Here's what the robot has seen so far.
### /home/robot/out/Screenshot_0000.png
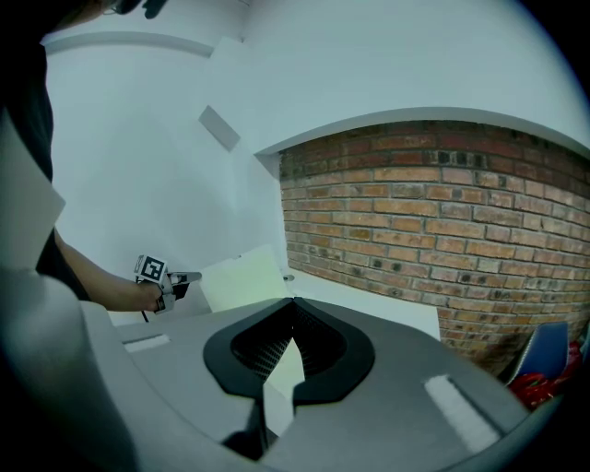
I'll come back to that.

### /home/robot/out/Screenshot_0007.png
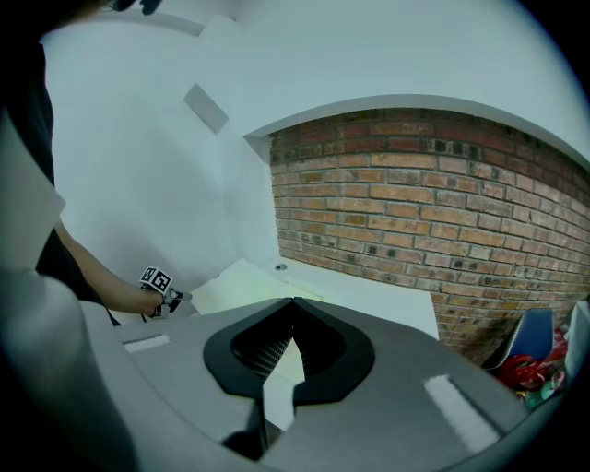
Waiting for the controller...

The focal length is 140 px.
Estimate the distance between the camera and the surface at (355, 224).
Around 0.553 m.
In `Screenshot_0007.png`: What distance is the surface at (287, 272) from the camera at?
The camera is 0.706 m from the surface at (287, 272).
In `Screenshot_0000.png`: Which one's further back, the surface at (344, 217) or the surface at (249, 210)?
The surface at (249, 210), I'd say.
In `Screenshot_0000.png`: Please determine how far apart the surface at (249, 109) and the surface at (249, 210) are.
Close to 0.510 m.
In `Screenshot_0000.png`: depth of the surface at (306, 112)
Depth: 0.397 m.
